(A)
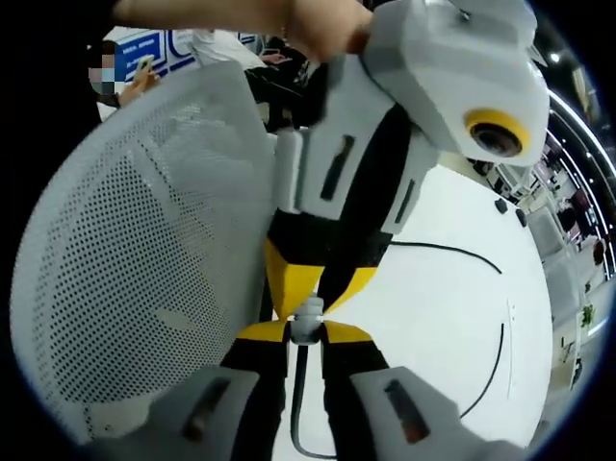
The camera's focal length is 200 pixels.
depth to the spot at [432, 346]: 0.231 metres
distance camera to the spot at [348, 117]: 0.063 metres
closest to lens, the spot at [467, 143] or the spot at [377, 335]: the spot at [467, 143]
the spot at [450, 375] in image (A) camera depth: 0.203 metres
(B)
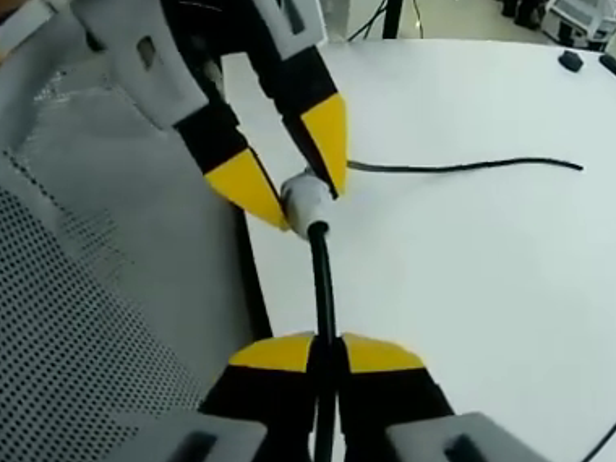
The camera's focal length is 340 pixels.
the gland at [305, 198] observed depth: 0.140 metres
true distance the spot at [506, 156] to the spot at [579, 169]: 0.134 metres
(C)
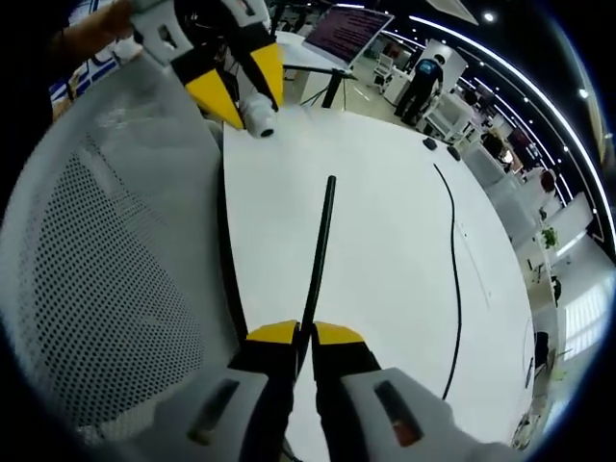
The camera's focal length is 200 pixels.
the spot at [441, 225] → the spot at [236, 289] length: 0.477 metres
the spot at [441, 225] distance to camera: 0.431 metres
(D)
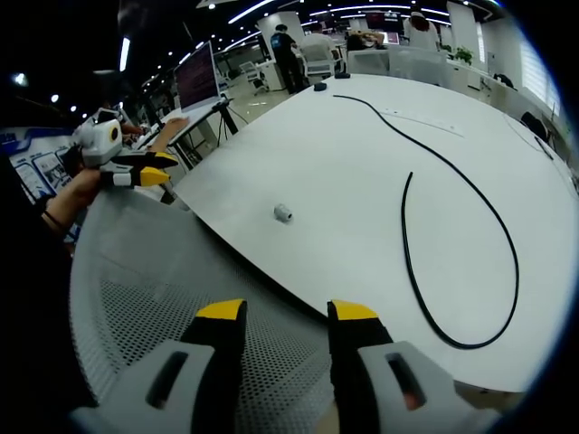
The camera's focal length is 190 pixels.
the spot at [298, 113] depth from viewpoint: 0.615 metres
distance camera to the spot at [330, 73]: 2.126 metres
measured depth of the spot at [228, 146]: 0.597 metres
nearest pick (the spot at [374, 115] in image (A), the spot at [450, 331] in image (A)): the spot at [374, 115] in image (A)
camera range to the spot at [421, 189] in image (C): 0.478 metres
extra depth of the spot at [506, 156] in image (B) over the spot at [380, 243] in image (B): 0.070 metres
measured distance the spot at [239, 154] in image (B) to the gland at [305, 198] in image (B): 0.033 metres
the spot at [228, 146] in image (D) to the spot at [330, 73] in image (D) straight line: 2.538 metres
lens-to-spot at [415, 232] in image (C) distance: 0.381 metres
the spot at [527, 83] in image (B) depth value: 0.497 metres
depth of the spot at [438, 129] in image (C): 2.058 metres
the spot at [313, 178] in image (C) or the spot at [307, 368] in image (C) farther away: the spot at [313, 178] in image (C)
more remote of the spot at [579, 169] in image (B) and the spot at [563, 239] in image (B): the spot at [579, 169] in image (B)
